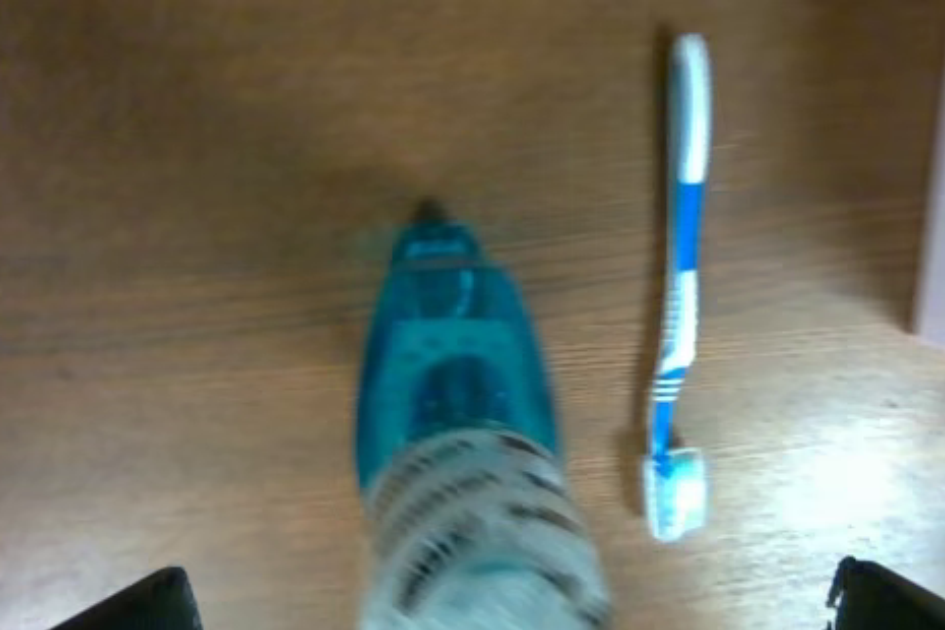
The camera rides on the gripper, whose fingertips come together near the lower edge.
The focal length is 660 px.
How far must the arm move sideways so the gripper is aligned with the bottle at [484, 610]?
0.4 cm to the left or so.
